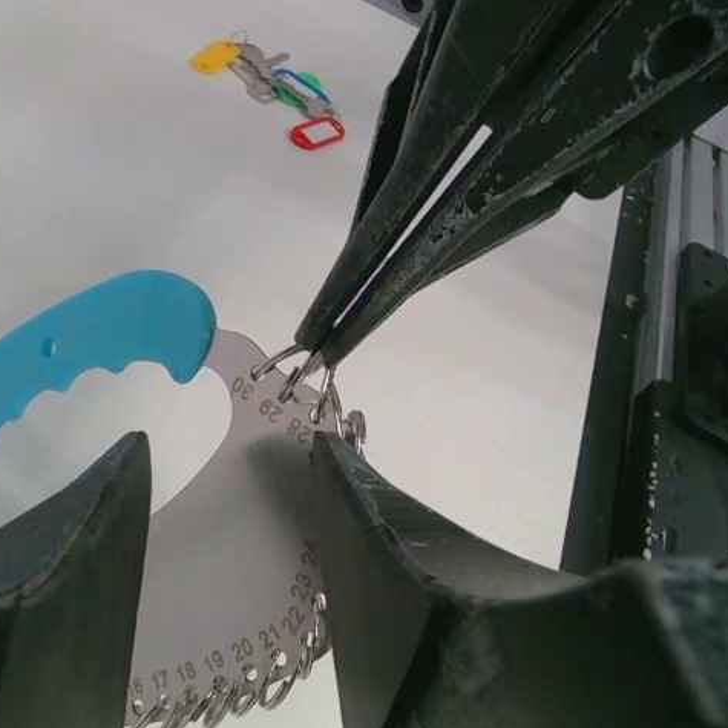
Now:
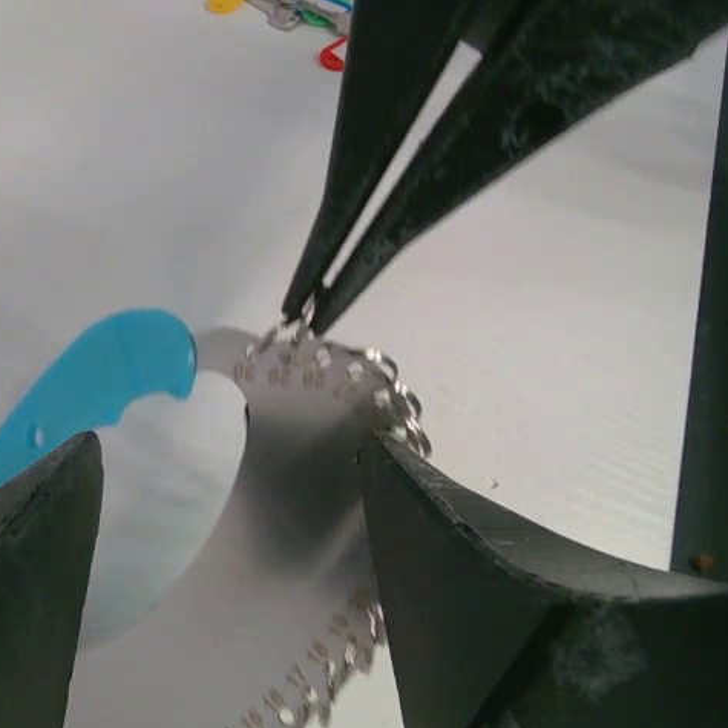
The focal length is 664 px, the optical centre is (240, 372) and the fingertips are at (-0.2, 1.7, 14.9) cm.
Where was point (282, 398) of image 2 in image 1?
[266, 430]
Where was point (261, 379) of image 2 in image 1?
[254, 403]
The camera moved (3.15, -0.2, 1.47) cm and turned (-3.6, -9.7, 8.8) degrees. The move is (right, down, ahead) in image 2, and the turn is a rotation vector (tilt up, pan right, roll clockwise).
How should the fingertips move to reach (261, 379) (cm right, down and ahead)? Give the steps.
Same point in image 1: (254, 403)
Lens distortion: small
With the camera's turn undone = (254, 403) rotated by (3.6, 9.7, -8.8) degrees = (369, 350)
Disparity in x = 369 - 261 = 108 px
Pixels from centre = 369 - 240 = 129 px
Depth = (focal length * move right - pixels from centre * move ahead) / disparity = (664 * 3.15 - 129 * 1.47) / 108 = (2091.6 - 189.63) / 108 = 1901.97 / 108 = 17.6 cm
Right of the camera = (x - centre x) * depth / focal length = (261 - 240) * 17.6 / 664 = 0.6 cm
Down from the camera = (y - centre y) * depth / focal length = (379 - 372) * 17.6 / 664 = 0.2 cm
Offset = (right, down, depth) - fingertips = (0.6, 0.2, 17.6) - (-0.2, 1.7, 14.9) = (0.8, -1.5, 2.7) cm
Between the fingers? no
